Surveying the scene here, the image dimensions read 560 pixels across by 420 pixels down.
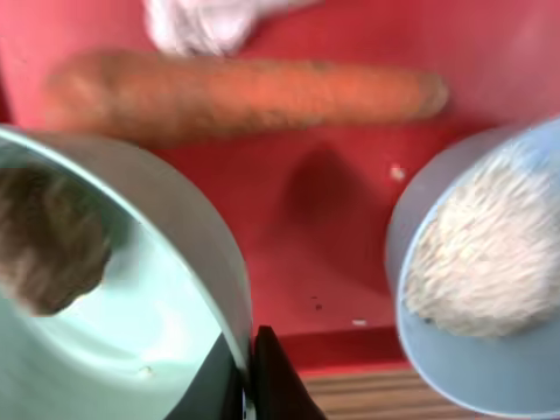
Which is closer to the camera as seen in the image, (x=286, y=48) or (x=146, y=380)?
(x=146, y=380)

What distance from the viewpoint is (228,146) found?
0.16m

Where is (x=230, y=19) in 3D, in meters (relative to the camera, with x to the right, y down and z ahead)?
(-0.018, -0.068, 0.134)

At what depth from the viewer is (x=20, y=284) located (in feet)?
0.33

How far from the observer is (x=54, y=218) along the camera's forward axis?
10.5cm

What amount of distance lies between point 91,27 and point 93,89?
1.73 inches

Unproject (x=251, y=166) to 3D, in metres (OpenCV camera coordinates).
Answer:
(-0.012, -0.019, 0.161)

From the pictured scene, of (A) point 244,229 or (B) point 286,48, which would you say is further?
(A) point 244,229

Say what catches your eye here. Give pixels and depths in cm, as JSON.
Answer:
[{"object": "rice bowl", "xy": [509, 268], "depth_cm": 17.2}, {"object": "brown scrap", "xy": [30, 238], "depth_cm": 10.2}]

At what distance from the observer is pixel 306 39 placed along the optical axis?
147 mm

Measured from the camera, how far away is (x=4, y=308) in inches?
4.55

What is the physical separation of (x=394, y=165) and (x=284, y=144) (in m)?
0.05

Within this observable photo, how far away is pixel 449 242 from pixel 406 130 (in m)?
0.05

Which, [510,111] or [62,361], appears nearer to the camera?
[62,361]

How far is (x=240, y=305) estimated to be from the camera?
0.09 m

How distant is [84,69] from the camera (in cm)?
11.3

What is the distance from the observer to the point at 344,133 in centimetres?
16.0

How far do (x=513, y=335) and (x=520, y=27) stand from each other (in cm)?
13.2
